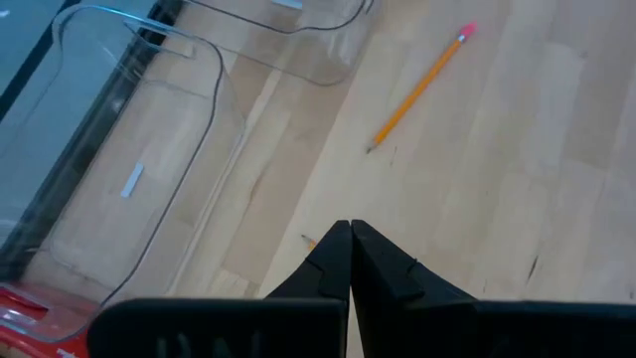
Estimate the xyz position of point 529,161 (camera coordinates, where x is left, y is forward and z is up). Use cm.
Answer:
(-21.9, 33.5, 2.2)

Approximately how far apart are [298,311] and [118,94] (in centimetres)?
42.5

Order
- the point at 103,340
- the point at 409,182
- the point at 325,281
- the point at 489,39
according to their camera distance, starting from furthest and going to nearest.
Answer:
1. the point at 489,39
2. the point at 409,182
3. the point at 325,281
4. the point at 103,340

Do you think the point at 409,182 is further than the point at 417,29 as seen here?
No

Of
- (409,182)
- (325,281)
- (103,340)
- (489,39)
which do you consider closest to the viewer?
(103,340)

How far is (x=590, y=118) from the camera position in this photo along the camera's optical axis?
34.2 cm

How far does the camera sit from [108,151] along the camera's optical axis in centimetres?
36.5

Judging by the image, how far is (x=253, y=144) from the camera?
0.358 m

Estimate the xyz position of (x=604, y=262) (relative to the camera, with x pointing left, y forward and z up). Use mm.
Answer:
(-273, 306, -76)

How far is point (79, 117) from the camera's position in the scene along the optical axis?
350 millimetres

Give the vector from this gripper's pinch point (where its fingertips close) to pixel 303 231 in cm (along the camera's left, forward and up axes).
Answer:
(2.8, 22.1, -3.1)

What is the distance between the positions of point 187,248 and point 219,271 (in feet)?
0.141

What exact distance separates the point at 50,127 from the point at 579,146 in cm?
56.2

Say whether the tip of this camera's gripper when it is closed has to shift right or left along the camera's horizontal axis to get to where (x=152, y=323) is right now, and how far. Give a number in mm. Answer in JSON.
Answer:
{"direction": "left", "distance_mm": 29}

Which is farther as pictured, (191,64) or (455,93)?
(191,64)

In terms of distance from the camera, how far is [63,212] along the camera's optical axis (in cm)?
35.0

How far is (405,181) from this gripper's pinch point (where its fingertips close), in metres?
0.243

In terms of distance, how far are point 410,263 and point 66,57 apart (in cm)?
42.2

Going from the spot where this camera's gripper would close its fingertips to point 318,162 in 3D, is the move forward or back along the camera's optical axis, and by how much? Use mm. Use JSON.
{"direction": "forward", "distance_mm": 239}

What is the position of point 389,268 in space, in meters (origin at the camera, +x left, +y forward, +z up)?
(-0.015, 0.071, -0.019)

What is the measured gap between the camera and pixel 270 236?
0.331 metres

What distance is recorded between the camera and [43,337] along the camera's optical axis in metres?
0.221

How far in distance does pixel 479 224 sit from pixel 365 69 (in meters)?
0.211

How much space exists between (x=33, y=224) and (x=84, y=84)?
0.159 meters

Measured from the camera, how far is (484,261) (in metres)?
0.313

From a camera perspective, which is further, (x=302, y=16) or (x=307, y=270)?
(x=302, y=16)

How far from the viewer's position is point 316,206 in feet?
1.104
